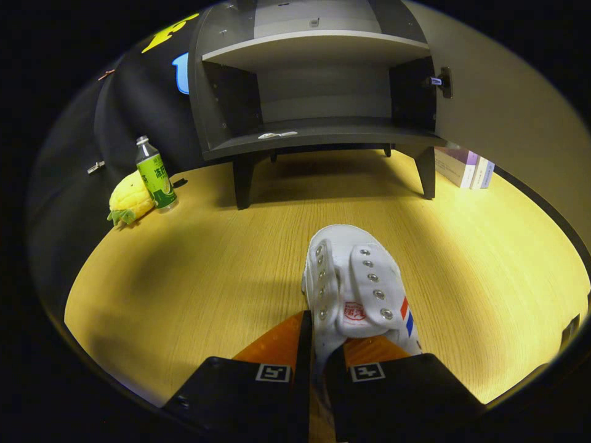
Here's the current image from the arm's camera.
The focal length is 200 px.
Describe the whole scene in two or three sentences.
A wide-angle view looks past a black and orange gripper at a white shoe with metal eyelets and red and blue marks on its side. Behind it, a dark grey cabinet on legs stands on a light wooden surface. A green-labelled bottle and a yellow object are to the left, and white and purple boxes are to the right.
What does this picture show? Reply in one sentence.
A gripper is at a white shoe on a wooden surface, in front of a dark grey cabinet with open shelves.
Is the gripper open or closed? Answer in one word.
Open
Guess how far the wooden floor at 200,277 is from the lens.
21.1 centimetres.
